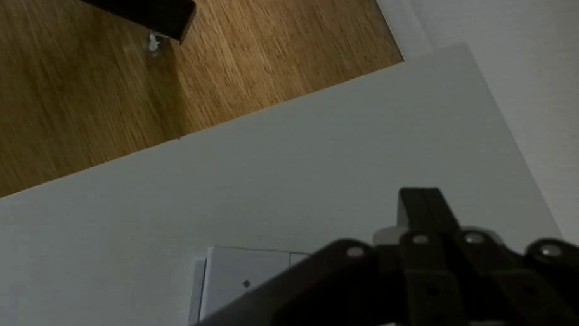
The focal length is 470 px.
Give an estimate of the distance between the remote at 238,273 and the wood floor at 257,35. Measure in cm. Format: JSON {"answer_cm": 77.4}
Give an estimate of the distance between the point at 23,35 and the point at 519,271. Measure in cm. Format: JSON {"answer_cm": 94.1}
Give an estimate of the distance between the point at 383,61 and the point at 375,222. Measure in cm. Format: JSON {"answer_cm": 78.5}
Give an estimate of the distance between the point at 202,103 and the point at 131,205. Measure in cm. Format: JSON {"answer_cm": 68.2}
